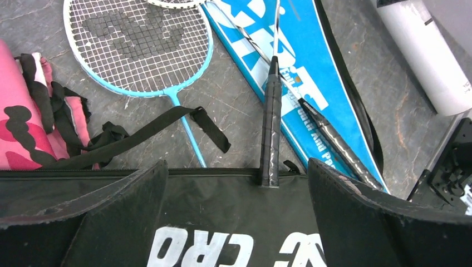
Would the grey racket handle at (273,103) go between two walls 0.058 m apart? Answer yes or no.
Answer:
Yes
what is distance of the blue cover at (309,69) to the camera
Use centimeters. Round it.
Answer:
About 42 cm
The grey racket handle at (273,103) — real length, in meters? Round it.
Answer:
About 0.16 m
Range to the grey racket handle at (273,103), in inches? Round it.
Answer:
About 14 in
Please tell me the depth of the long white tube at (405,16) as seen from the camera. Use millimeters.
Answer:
About 444 mm
